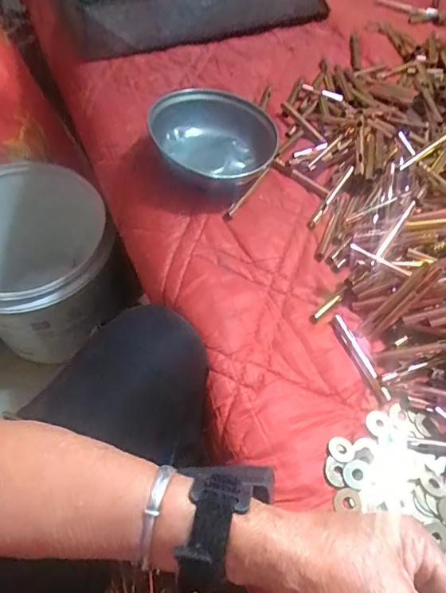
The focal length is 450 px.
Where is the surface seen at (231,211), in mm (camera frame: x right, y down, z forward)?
(9, -90, 480)

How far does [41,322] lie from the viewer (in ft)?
2.269

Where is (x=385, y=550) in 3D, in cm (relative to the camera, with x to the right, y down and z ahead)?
(8.7, 13.6, 24.1)

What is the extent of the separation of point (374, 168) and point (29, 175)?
0.556 meters

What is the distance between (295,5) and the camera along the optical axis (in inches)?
24.51

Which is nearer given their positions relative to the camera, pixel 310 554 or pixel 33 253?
pixel 310 554

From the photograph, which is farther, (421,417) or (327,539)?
(421,417)

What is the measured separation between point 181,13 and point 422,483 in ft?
1.805

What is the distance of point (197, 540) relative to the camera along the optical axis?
0.248 metres

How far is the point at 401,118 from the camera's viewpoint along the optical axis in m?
0.577

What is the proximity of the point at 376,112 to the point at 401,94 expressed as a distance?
7.6 centimetres

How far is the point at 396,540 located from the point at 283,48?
0.619 m

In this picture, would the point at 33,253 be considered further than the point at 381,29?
Yes

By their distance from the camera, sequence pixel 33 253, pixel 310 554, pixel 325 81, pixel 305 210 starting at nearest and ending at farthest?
pixel 310 554 < pixel 305 210 < pixel 325 81 < pixel 33 253

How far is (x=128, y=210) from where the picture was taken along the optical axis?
508 mm

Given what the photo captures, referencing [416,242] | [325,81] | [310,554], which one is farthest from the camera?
[325,81]

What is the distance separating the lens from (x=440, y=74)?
635 mm

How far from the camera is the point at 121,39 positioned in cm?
57.2

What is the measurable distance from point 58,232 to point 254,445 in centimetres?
64.4

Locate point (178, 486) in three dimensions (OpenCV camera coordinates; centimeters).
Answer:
(-2.6, 11.3, 26.9)

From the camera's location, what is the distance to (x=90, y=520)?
25.9 centimetres

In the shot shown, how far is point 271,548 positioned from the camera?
243 mm

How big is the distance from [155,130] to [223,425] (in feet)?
1.027
